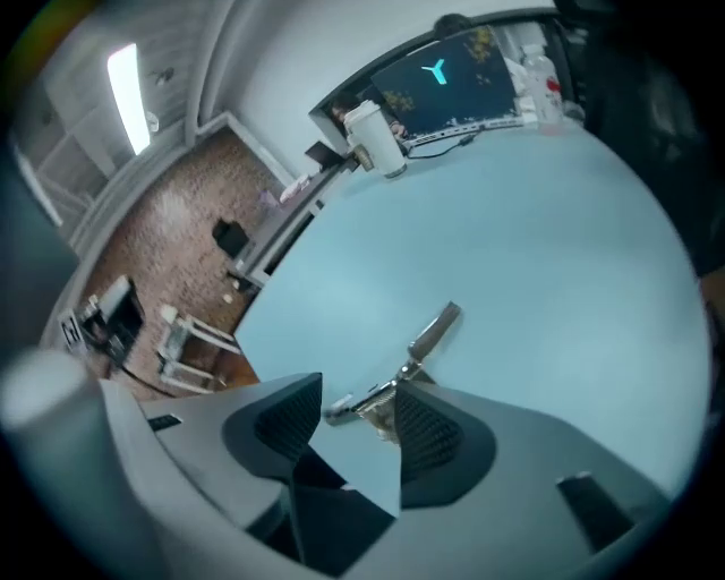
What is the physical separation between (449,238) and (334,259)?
0.699 feet

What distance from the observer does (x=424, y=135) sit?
1.442 feet

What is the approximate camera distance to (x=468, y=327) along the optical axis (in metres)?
0.147

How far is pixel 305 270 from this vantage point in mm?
386

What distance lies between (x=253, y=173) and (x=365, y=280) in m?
2.914

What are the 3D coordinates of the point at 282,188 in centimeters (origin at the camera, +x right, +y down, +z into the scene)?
(-129.5, -161.2, 237.5)

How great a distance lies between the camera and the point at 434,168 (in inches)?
12.76

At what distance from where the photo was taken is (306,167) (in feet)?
6.614

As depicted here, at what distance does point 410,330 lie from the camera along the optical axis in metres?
0.179

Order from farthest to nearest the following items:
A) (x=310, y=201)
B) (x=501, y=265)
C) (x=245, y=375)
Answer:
1. (x=245, y=375)
2. (x=310, y=201)
3. (x=501, y=265)

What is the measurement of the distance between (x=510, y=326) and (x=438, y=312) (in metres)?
0.072

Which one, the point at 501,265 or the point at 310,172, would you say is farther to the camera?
the point at 310,172

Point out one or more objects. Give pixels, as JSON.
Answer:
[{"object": "tabletop", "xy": [543, 227]}, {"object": "clip", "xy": [434, 332]}]

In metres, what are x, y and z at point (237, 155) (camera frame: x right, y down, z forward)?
(-1.786, -1.890, 1.727)

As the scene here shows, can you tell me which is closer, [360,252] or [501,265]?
[501,265]

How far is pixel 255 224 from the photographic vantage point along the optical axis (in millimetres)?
2263

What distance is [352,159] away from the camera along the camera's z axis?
1088 mm

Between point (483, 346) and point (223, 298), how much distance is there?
9.650ft
